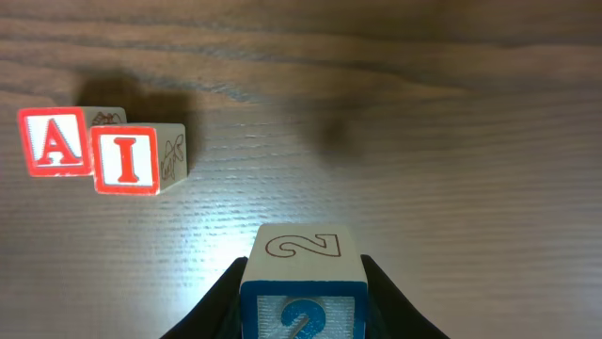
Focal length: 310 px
the spot at pixel <223, 60> further from lens than the spot at pixel <302, 281>
Return a boolean. Answer: true
the spot at pixel <79, 308> further from lens than the spot at pixel <545, 41>
Return a boolean. Answer: true
How far back from the lens is the spot at pixel <381, 145>? Answer: I'd estimate 0.154 metres.
Between the spot at pixel <302, 281> and the spot at pixel <223, 60>, what's the distance? Answer: Roughly 0.119 metres in a straight line.
Please tell me the depth of the spot at pixel <83, 74> as seen from the camera. Answer: Around 0.155 metres.
Looking at this photo, what's the depth of the spot at pixel <330, 151>? Answer: It's 0.156 metres away.
